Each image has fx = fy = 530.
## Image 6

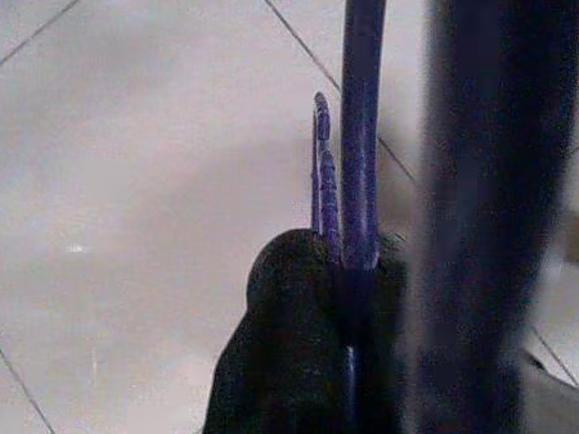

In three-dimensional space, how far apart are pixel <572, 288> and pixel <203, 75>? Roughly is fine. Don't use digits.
Fifty-two centimetres.
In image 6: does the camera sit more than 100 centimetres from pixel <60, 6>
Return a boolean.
False
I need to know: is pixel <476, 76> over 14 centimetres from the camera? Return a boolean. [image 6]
False
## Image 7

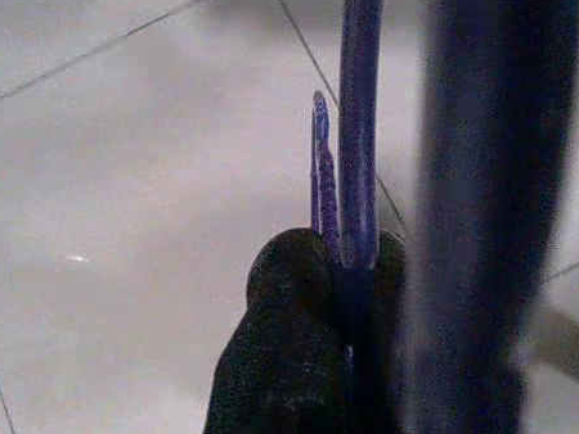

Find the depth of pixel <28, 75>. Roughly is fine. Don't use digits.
Seventy-nine centimetres.
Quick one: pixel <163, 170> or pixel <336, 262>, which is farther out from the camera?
Pixel <163, 170>.
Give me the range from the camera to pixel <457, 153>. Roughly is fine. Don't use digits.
Eight centimetres.
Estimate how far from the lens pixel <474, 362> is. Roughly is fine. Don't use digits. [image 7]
Eight centimetres.
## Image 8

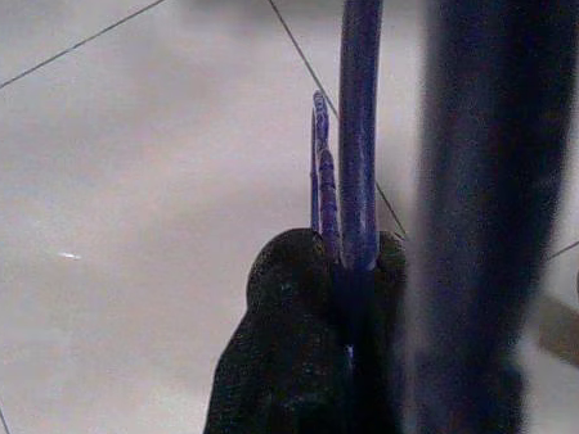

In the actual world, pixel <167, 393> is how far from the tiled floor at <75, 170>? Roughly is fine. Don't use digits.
Thirty-three centimetres.
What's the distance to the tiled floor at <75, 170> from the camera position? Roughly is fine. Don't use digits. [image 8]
Seventy-three centimetres.
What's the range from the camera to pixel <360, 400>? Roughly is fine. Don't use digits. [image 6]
Seven centimetres.
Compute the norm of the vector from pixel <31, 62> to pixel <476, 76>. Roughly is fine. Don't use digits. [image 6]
Seventy-five centimetres.
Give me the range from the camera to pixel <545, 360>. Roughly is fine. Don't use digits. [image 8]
Sixty-one centimetres.
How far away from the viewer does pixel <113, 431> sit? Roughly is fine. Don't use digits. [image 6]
Sixty-seven centimetres.
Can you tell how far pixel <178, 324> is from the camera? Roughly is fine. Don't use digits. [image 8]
Sixty-six centimetres.
